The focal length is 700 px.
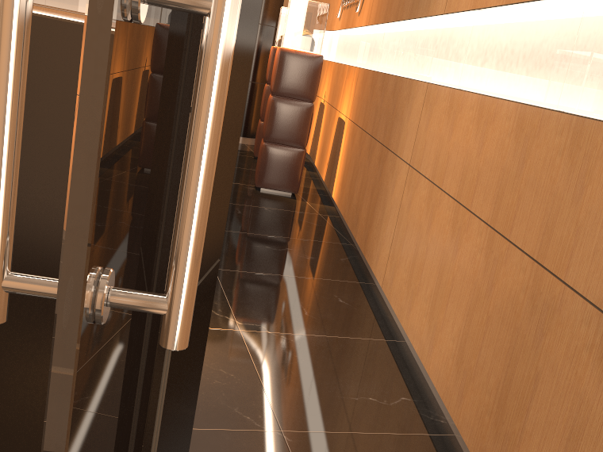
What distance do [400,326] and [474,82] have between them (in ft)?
5.04

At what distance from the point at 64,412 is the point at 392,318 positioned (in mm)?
3965

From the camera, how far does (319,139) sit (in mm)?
9342

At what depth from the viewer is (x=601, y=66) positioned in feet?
7.38

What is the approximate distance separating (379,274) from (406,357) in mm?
983

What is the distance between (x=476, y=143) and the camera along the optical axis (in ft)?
10.7

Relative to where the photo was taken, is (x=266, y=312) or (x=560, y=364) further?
(x=266, y=312)

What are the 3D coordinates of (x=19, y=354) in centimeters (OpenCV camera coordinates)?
(-60, 27, 149)

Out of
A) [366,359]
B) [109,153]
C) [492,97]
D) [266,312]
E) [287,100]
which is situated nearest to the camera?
[109,153]

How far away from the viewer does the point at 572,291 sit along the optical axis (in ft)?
7.13

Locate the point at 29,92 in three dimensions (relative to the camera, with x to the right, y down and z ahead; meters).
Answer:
(-0.52, -0.26, 1.37)

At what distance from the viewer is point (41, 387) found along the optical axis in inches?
59.2

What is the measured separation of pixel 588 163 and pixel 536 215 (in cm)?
35

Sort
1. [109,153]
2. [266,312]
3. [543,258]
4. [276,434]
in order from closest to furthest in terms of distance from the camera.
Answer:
[109,153] → [543,258] → [276,434] → [266,312]

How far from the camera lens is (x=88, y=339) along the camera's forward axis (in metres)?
0.56

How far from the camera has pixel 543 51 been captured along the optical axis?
2707mm

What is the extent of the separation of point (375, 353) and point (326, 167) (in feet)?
15.2

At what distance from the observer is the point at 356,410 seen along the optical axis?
3131 millimetres

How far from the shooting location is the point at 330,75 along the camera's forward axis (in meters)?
9.28

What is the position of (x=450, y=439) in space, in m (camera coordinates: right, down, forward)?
(0.65, 0.93, 3.03)

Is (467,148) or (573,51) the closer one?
(573,51)

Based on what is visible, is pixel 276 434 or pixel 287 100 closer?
pixel 276 434

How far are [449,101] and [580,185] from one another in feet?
5.43
